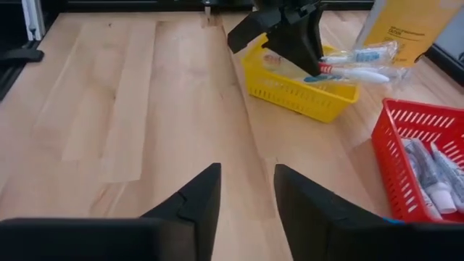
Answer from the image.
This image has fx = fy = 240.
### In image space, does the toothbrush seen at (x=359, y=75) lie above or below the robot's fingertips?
Above.

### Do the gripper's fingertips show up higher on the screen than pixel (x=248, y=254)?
Yes.

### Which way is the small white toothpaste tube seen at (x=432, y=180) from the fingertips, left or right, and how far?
211 millimetres right.

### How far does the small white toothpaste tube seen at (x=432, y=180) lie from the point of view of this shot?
Approx. 256 millimetres.

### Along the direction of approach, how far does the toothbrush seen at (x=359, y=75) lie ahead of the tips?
Approx. 211 millimetres.

